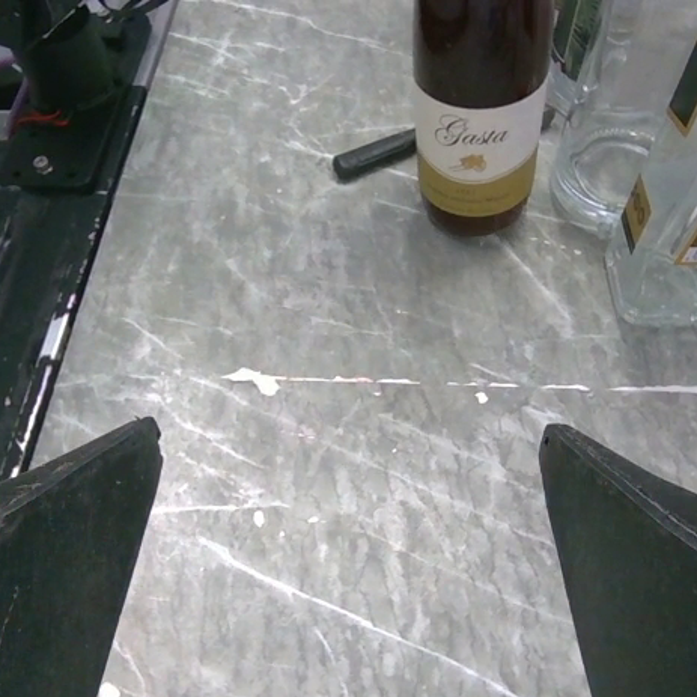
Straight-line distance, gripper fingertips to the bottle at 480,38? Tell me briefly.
Measured at the fingertips, my distance to the bottle at 480,38 is 25.2 centimeters.
